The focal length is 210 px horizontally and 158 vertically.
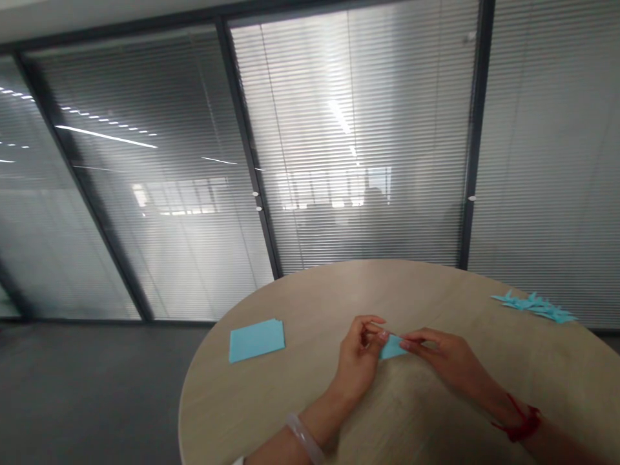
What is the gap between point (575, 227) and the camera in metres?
0.845

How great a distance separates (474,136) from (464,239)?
2.185 feet

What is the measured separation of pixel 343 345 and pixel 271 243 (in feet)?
3.490

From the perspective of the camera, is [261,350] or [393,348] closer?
[393,348]

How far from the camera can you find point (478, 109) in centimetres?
80.0

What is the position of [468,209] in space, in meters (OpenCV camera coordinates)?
(0.809, -0.161, 0.937)

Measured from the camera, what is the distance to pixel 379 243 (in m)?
1.943

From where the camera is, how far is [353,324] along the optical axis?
1.010 feet

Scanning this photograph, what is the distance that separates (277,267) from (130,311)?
1.469 m

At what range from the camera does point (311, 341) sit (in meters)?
0.457

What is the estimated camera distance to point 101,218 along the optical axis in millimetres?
1611

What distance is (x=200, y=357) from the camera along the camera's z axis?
46.0 cm

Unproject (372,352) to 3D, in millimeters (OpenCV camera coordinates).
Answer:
(88, 223, 277)

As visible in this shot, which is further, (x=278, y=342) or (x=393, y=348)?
(x=278, y=342)

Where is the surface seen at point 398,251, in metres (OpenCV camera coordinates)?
(0.841, 0.239, 1.859)

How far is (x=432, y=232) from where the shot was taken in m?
1.752

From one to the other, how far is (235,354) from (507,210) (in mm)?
1324

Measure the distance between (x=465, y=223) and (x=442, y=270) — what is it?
47.6 centimetres

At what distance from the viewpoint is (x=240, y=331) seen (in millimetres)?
526

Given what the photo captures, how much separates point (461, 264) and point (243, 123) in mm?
1522
